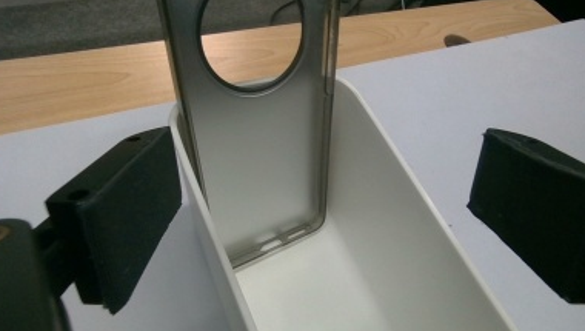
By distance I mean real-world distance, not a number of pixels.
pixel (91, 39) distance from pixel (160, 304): 125.8 cm
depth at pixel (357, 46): 39.3 cm
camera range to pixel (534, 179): 7.4 cm
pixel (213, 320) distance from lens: 19.1 cm
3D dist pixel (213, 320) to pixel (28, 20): 139.6 cm
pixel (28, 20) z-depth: 115.3 cm
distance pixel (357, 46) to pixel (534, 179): 35.0 cm
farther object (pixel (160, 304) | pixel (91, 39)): pixel (91, 39)
